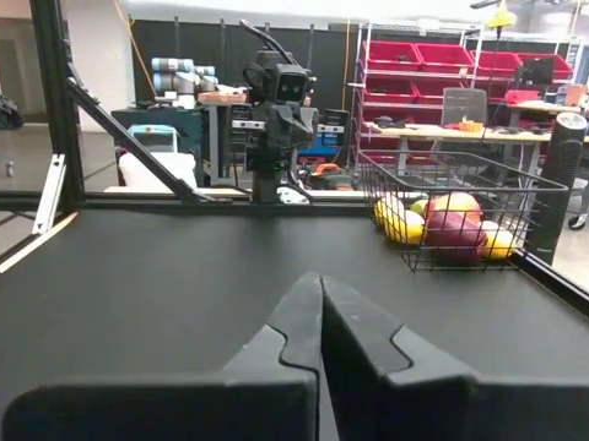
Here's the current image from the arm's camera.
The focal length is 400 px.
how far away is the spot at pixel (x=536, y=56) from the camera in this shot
Around 164.8 inches.
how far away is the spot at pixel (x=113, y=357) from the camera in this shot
Around 13.8 inches.
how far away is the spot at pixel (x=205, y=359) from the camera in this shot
Around 14.0 inches.
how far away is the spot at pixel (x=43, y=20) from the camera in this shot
Around 23.8 inches.
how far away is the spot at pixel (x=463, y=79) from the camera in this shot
Around 162.1 inches.
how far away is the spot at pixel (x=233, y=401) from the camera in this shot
Around 1.3 inches.
